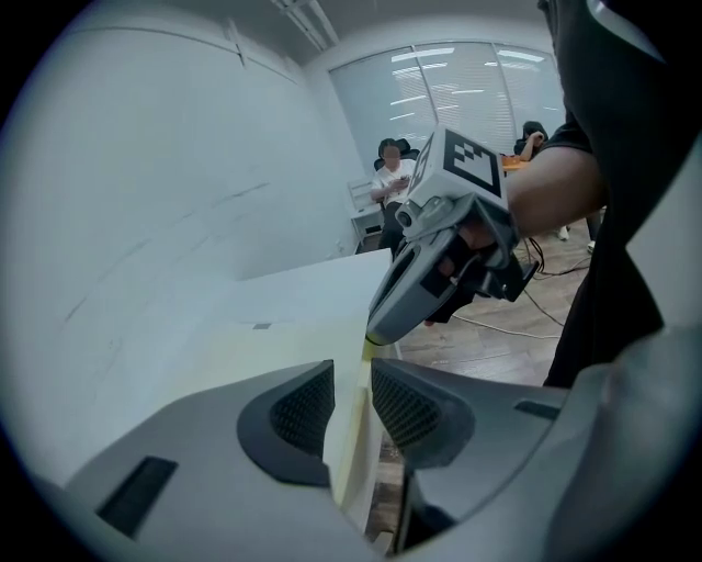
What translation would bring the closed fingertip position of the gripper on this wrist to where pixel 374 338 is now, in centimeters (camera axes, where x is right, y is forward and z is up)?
(0.8, 1.7, 0.6)

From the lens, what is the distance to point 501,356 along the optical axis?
659mm

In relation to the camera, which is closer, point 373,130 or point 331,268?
point 331,268

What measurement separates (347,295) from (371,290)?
47 mm

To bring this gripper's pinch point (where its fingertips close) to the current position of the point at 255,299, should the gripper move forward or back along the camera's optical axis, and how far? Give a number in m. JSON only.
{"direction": "forward", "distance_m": 0.317}

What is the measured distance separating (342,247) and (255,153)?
1.137 m

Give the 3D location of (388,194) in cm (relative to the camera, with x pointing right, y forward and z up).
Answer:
(33.1, 148.2, 81.5)

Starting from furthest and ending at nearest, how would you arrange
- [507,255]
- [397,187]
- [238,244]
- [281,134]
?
[397,187] > [281,134] > [238,244] > [507,255]

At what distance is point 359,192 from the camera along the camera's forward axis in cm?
219.1

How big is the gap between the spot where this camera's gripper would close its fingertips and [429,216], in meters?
0.120

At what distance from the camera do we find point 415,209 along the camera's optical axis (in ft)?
0.477

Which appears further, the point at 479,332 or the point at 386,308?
the point at 479,332

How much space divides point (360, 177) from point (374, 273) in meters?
2.233

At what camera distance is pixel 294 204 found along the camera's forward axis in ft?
3.332

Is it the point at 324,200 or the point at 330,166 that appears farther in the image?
the point at 330,166

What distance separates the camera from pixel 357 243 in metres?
2.135

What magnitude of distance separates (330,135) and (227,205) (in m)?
1.997

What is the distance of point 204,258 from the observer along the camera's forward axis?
473 mm

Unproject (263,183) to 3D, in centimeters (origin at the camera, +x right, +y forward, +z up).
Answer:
(-49.7, 77.0, 52.4)

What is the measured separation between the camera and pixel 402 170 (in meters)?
1.428

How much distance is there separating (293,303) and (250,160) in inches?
33.91

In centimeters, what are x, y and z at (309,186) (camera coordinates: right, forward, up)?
(-36.4, 122.4, 76.0)

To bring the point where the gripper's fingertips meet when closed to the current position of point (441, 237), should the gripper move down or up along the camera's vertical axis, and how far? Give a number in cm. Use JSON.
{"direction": "up", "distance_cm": 8.3}

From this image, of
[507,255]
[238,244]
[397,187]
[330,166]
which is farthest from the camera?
[330,166]

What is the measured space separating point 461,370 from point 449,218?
36.74 inches

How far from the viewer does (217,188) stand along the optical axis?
0.521m

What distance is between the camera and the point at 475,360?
714 millimetres
